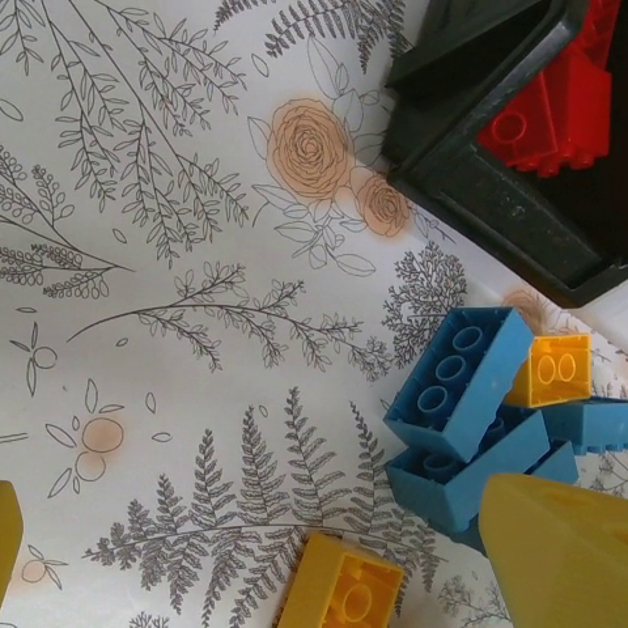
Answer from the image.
**Which direction, right or left, would a robot push the orange-yellow lego located at (344, 588) to get it to the long blue lego located at (599, 424)?**
Right

**After a forward step of 4.8 cm, would the gripper's fingertips sit beyond the long blue lego located at (599, 424)? Write 1 for yes and 0 for no.**
0

**For moving the orange-yellow lego located at (344, 588) to the long blue lego located at (599, 424), state the direction in the image: up or down.**
Up

